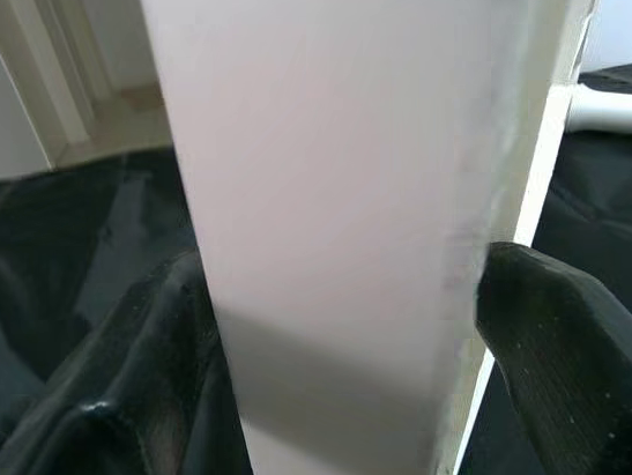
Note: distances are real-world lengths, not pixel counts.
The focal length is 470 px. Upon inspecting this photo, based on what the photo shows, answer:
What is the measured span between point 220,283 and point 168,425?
22mm

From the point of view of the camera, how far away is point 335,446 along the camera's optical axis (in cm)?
8.8

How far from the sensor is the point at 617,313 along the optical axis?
0.213ft

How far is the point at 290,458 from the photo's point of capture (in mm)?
95

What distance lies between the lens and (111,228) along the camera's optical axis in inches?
13.59

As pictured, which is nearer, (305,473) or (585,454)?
(585,454)

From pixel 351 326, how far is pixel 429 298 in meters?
0.012

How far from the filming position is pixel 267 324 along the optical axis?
0.248 ft

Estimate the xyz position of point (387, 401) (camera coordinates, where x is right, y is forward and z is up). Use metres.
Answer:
(0.012, 0.078, -0.027)

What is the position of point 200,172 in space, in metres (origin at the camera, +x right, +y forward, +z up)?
(-0.016, 0.066, 0.009)

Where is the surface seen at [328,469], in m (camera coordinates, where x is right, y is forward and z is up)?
(0.002, 0.093, -0.045)

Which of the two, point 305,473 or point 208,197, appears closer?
point 208,197

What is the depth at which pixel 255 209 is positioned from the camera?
6.6 cm

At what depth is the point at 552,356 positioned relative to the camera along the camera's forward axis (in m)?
0.069

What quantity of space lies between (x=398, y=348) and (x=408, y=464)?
27 mm

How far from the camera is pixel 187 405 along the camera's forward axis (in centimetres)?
7.0

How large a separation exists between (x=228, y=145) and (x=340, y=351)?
3.6 cm

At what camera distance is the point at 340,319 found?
0.234 feet

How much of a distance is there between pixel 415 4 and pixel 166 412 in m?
0.060
